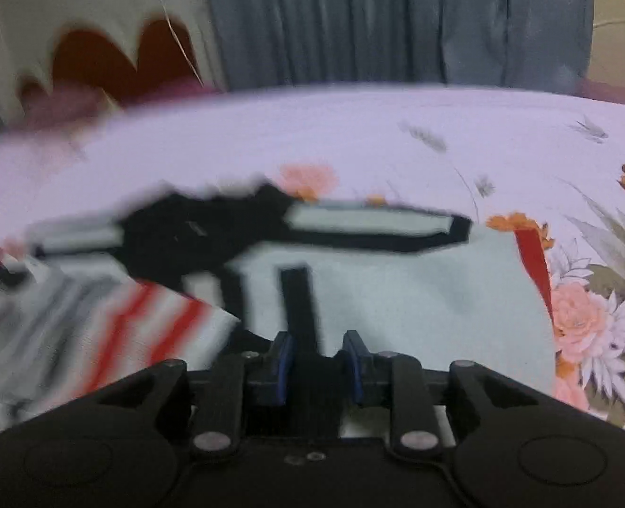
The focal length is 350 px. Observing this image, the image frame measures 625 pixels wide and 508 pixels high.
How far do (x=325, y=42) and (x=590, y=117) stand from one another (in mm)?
1191

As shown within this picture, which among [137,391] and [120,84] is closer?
[137,391]

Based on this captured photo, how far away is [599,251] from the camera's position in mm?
197

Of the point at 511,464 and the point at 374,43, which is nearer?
the point at 511,464

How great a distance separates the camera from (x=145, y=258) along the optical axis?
0.812 ft

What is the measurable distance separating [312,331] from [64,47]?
2.10 metres

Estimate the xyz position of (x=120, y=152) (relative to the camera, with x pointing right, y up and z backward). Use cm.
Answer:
(-25.6, 13.6, -40.1)

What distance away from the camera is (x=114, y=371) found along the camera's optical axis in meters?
0.17

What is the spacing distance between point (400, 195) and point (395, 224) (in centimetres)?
4.3

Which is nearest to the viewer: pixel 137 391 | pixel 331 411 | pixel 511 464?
pixel 511 464

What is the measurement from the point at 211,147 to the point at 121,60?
5.111ft

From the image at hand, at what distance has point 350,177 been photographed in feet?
0.94

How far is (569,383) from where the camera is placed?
142 millimetres

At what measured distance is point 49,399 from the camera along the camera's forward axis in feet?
0.51

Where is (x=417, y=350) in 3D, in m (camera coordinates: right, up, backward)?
(0.052, -0.048, -0.162)

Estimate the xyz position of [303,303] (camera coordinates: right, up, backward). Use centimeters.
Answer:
(-0.5, -2.7, -19.3)

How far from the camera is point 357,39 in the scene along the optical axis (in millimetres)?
1224

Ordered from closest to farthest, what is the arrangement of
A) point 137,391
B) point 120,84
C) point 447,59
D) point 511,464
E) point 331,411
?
point 511,464 → point 137,391 → point 331,411 → point 447,59 → point 120,84

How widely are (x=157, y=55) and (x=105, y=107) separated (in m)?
0.35

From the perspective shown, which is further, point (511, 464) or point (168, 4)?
point (168, 4)

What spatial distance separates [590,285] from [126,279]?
0.33 metres

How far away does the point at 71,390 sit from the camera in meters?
0.16

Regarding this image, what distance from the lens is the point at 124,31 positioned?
1267 mm
